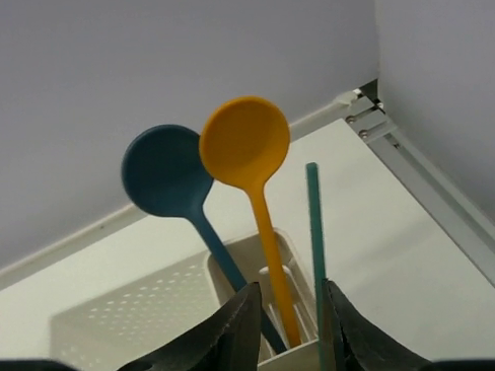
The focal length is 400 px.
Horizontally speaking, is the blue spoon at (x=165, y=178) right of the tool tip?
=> No.
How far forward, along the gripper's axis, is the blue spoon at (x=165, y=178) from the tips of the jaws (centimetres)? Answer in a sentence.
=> The forward offset of the blue spoon at (x=165, y=178) from the gripper's fingertips along the gripper's axis is 5.3 cm.
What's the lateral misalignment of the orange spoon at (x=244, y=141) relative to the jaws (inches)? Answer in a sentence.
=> With respect to the gripper tips, the lateral displacement of the orange spoon at (x=244, y=141) is 0.8 in left.
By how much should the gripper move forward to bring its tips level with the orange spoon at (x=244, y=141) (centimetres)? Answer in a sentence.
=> Moving straight along its axis, the tool tip reaches the level of the orange spoon at (x=244, y=141) after 6.6 cm.
